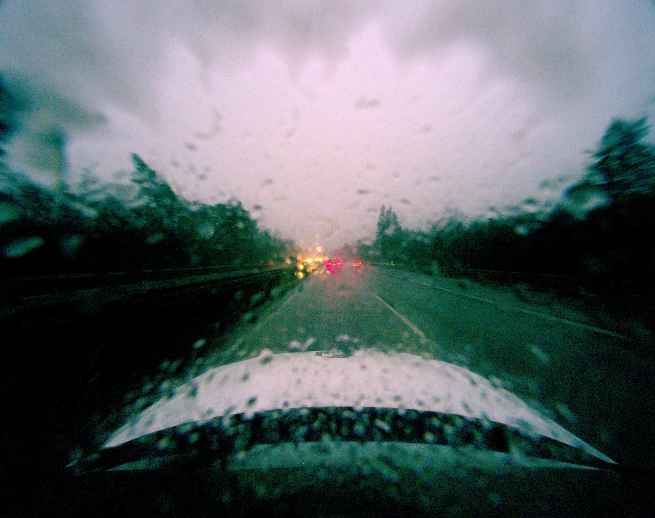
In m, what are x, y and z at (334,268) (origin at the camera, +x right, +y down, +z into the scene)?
(0.29, 1.25, 27.06)

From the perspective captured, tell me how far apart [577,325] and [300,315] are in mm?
6526

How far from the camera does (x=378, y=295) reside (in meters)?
10.3

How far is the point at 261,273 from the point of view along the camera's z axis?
1418cm

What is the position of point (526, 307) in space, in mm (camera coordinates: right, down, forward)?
(5771, 1470, 7287)

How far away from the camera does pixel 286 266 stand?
20749mm

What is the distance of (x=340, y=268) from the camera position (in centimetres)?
2710

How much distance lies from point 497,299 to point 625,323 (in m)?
3.45

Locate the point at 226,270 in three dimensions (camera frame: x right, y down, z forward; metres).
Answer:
(-3.74, 0.44, 8.64)

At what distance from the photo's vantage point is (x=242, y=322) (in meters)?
6.12

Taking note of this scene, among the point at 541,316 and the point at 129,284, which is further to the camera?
the point at 541,316

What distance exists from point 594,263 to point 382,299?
22404mm

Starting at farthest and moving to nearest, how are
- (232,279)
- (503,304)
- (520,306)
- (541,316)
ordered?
(232,279) → (503,304) → (520,306) → (541,316)

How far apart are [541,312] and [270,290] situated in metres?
9.18

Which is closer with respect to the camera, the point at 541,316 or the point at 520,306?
the point at 541,316

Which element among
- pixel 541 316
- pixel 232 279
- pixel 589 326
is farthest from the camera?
pixel 232 279

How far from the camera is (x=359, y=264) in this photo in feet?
136

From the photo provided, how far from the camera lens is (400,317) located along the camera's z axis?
6.50 metres

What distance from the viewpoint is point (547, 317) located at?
6355 millimetres

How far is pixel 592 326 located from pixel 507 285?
911 centimetres

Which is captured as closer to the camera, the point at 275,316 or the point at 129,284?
the point at 129,284

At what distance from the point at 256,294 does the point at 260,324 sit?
155 inches

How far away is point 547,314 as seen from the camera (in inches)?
260
